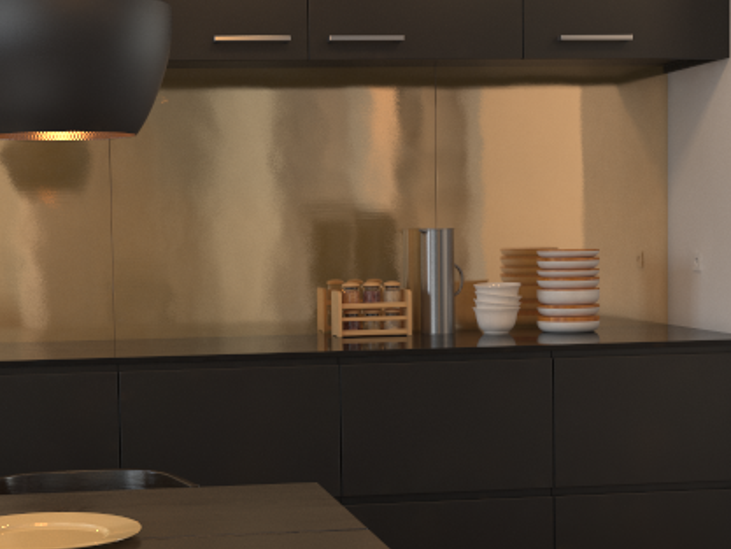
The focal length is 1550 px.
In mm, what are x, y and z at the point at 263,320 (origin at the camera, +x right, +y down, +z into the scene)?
(-334, 150, 5065)

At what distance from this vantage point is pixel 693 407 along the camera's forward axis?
4.63m

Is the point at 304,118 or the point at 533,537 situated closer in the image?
the point at 533,537

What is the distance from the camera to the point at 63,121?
2.63 m

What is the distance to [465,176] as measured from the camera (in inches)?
205

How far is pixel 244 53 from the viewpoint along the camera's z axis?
179 inches

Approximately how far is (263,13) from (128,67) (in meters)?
1.97

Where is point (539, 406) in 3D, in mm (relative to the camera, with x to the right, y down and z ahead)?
(499, 382, 4531)

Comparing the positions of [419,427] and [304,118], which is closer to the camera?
[419,427]

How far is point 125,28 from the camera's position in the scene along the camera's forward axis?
2620 mm

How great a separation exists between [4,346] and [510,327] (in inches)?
63.3

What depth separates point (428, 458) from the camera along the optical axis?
447 centimetres

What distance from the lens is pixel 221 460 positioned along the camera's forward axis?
14.3 ft

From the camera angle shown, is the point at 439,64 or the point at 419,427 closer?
the point at 419,427

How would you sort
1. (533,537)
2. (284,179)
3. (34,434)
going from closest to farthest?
(34,434) → (533,537) → (284,179)

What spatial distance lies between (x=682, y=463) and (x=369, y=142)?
1.44 metres

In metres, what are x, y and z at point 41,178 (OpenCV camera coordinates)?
(-1.04, -0.31, 4.91)

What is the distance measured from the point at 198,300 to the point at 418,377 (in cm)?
92

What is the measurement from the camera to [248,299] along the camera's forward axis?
505cm

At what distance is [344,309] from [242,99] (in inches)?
30.0

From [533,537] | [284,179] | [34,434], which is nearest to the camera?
[34,434]

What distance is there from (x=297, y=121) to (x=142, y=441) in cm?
130

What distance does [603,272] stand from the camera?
5303 millimetres
